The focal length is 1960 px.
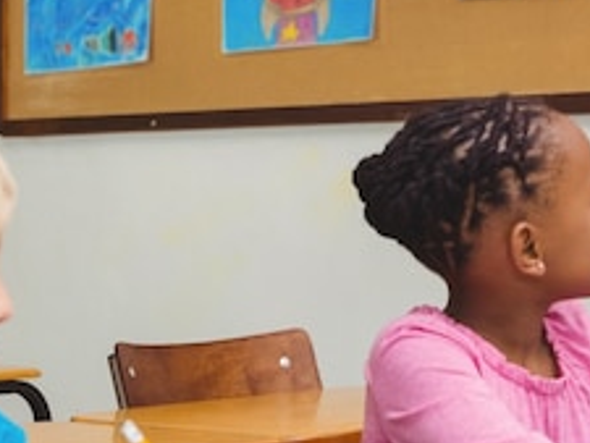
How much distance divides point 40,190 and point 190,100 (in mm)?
585

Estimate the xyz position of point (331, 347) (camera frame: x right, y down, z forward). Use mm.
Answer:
(77, 265, 4105)

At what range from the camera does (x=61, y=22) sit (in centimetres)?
459

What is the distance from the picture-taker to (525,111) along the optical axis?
186 centimetres

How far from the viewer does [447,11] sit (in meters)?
3.83

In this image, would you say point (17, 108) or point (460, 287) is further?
point (17, 108)

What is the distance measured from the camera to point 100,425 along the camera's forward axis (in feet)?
9.57

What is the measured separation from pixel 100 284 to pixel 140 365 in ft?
5.12

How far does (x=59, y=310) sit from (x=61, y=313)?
0.04 feet

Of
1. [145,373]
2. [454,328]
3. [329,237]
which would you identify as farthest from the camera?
[329,237]

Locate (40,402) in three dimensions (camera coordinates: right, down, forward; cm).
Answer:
(-52, 37, 396)

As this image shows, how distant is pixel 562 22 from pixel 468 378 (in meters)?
1.99

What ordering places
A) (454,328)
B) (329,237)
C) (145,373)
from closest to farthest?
1. (454,328)
2. (145,373)
3. (329,237)

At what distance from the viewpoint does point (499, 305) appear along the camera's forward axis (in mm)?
1854

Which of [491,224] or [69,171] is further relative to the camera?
[69,171]

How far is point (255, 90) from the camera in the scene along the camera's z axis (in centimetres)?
418

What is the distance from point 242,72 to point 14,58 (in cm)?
76

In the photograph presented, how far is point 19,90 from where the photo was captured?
186 inches

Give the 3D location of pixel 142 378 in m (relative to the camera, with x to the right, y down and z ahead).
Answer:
(-0.24, 0.25, 3.09)

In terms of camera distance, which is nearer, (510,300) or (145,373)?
(510,300)

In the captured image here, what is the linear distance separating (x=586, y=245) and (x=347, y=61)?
86.4 inches

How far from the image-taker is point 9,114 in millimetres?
4750

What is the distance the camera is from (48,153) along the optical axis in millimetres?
4693
